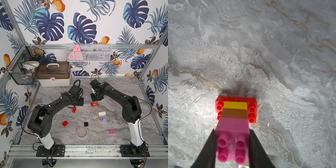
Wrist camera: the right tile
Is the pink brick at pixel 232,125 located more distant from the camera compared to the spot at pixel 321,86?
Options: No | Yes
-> No
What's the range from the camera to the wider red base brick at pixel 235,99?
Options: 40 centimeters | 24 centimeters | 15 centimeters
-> 15 centimeters
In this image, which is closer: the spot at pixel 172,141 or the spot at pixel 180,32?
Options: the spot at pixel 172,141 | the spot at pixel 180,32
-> the spot at pixel 180,32
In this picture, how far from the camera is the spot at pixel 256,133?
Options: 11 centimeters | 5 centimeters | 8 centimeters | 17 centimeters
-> 17 centimeters
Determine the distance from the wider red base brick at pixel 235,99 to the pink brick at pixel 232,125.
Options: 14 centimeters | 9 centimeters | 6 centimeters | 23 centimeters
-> 6 centimeters
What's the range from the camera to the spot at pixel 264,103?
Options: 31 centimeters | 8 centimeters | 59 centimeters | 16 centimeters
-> 16 centimeters
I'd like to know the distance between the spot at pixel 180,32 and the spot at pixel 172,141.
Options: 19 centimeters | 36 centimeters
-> 19 centimeters
